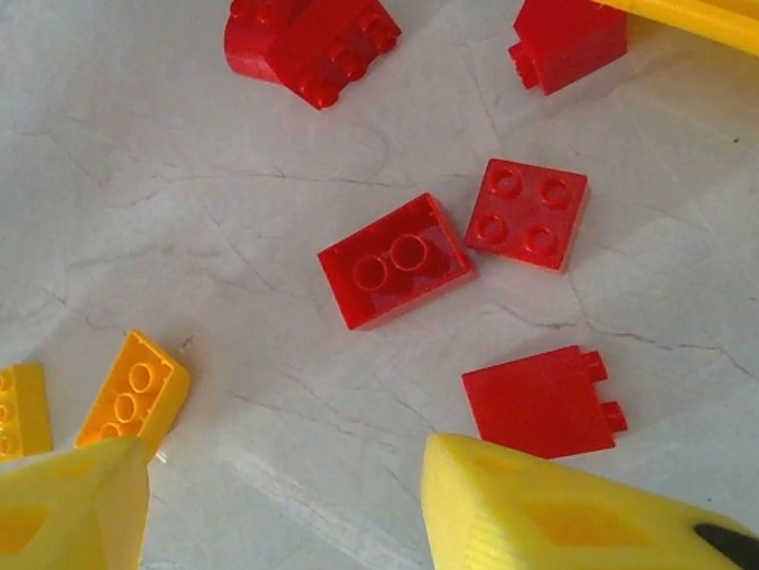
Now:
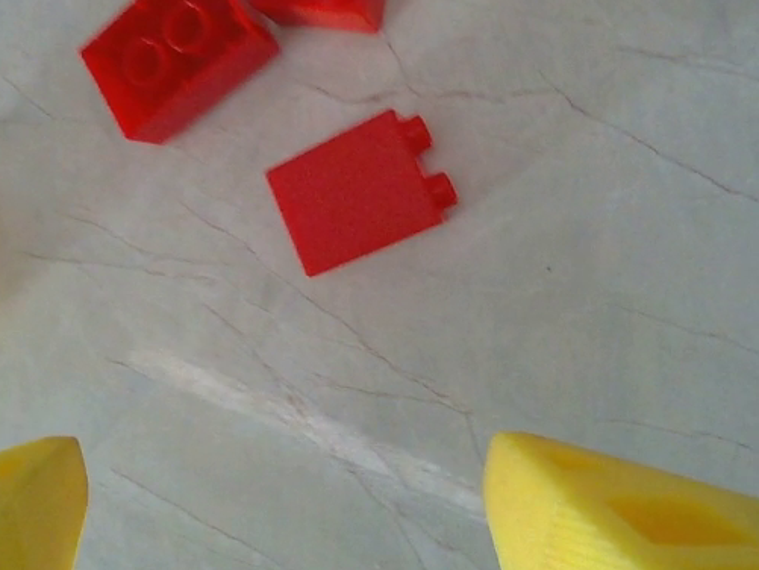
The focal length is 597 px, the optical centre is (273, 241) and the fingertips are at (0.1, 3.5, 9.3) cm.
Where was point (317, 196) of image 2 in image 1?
[505, 403]
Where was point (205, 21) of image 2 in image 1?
[425, 251]
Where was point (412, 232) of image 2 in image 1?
[587, 449]
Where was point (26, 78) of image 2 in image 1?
[254, 253]
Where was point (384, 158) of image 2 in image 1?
[566, 382]
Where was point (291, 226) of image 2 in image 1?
[480, 424]
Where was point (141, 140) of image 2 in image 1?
[357, 329]
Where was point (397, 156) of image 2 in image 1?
[578, 383]
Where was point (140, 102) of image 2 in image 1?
[362, 302]
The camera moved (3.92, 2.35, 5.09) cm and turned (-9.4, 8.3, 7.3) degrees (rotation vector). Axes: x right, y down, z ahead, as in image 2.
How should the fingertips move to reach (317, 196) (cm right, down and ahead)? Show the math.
Match in image 1: (505, 403)
Lens distortion: small
Without the rotation = (505, 403) rotated by (9.4, -8.3, -7.3) degrees = (417, 274)
Disparity in x = 417 − 317 = 100 px
Pixels from centre = 417 − 273 = 144 px
Depth = (focal length × move right − pixels from centre × move ahead) ÷ disparity = (597 × 3.92 − 144 × 5.09) ÷ 100 = (2340.24 − 732.96) ÷ 100 = 1607.28 ÷ 100 = 16.1 cm
Right of the camera = (x − centre x) × depth ÷ focal length = (317 − 273) × 16.1 ÷ 597 = 1.2 cm
Down from the camera = (y − centre y) × depth ÷ focal length = (196 − 241) × 16.1 ÷ 597 = -1.2 cm
From the fingertips = (right, down, depth) − fingertips = (1.2, -1.2, 16.1) − (0.1, 3.5, 9.3) = (1.1, -4.7, 6.8) cm
Between the fingers? no
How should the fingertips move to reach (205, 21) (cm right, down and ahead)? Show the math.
Match in image 1: (425, 251)
Lens distortion: small
Without the rotation = (425, 251) rotated by (9.4, -8.3, -7.3) degrees = (331, 140)
Disparity in x = 331 − 205 = 126 px
Pixels from centre = 331 − 273 = 58 px
Depth = (focal length × move right − pixels from centre × move ahead) ÷ disparity = (597 × 3.92 − 58 × 5.09) ÷ 126 = (2340.24 − 295.22) ÷ 126 = 2045.02 ÷ 126 = 16.2 cm
Right of the camera = (x − centre x) × depth ÷ focal length = (205 − 273) × 16.2 ÷ 597 = -1.8 cm
Down from the camera = (y − centre y) × depth ÷ focal length = (21 − 241) × 16.2 ÷ 597 = -6.0 cm
From the fingertips = (right, down, depth) − fingertips = (-1.8, -6.0, 16.2) − (0.1, 3.5, 9.3) = (-1.9, -9.5, 6.9) cm
Between the fingers? no
